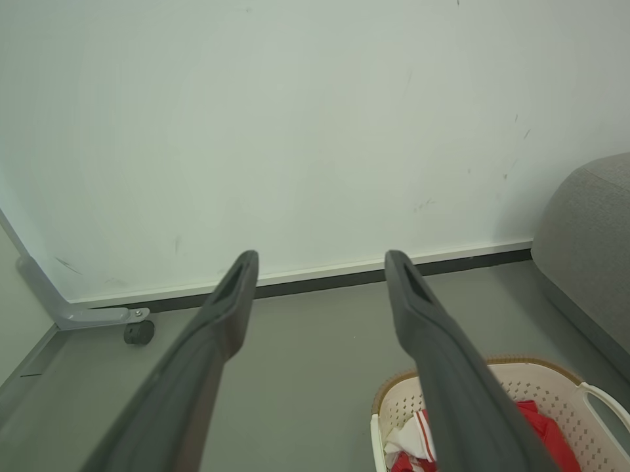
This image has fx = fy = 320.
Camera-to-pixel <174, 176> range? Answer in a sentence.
In this image, the depth of pixel <174, 176> is roughly 0.644 m.
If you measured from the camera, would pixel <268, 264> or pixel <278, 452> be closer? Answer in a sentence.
Measured from the camera, the closer of pixel <268, 264> and pixel <278, 452> is pixel <278, 452>.
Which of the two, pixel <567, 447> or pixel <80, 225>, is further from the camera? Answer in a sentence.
As for pixel <567, 447> and pixel <80, 225>, the farther away is pixel <80, 225>.
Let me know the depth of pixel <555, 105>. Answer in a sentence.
The distance between the camera and pixel <555, 105> comes out to 0.632 m.
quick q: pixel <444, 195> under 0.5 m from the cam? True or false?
False.
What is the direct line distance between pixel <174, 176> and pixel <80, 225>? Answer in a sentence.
The vector from pixel <174, 176> to pixel <80, 225> has a length of 0.243 m.
